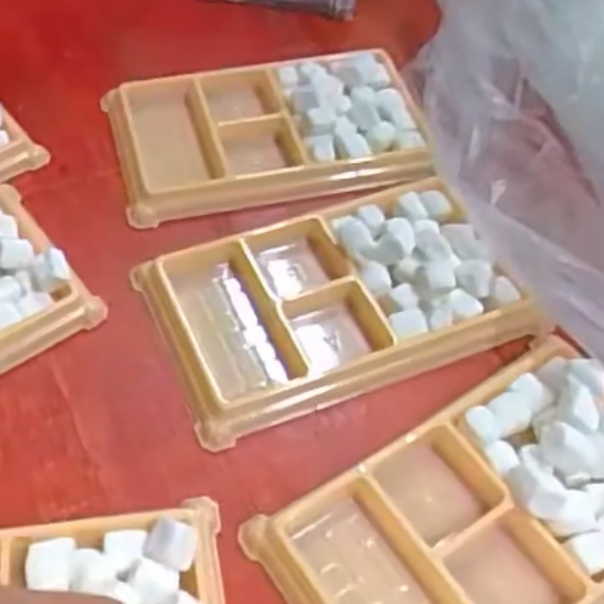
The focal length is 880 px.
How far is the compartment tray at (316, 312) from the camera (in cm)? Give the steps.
Endpoints: (194, 436), (538, 309)
Actual size ≈ 13.2 cm
Size in the image = √((538 − 194)² + (436 − 309)²) = 367 px
Distance from the camera = focal length × actual size / size in the image = 880 × 13.2 / 367 = 31.7 cm
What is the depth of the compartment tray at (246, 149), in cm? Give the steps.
Endpoints: (118, 160), (416, 108)
Actual size ≈ 12.8 cm
Size in the image = √((416 − 118)² + (160 − 108)²) = 303 px
Distance from the camera = focal length × actual size / size in the image = 880 × 12.8 / 303 = 37.2 cm
